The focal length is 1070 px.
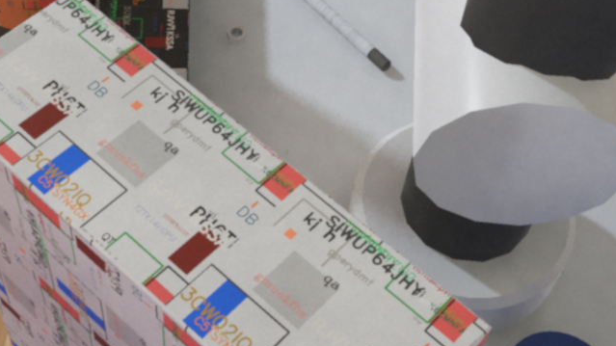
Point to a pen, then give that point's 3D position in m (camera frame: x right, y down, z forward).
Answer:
[319, 5], at (0.007, -0.095, 0.605)

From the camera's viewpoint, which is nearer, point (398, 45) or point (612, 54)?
point (612, 54)

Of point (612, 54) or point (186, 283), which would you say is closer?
point (186, 283)

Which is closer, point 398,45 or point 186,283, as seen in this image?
point 186,283

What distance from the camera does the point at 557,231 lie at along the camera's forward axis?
0.502 metres

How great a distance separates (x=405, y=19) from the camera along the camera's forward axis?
0.614 m

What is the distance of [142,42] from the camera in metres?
0.541

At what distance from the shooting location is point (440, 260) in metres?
0.488

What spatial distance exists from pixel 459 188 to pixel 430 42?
0.189 feet

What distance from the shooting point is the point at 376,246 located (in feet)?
0.963

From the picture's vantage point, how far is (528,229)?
494 mm

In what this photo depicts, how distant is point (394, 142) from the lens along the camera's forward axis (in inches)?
20.56

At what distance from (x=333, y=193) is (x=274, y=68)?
0.279 feet

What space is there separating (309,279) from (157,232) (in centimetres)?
4.3

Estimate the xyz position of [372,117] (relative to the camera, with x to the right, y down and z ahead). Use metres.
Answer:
(0.035, -0.030, 0.573)

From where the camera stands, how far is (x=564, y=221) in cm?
50.6

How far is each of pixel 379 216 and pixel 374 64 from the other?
0.123 metres

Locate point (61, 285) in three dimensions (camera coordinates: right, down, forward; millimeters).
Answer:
(-78, 36, 338)
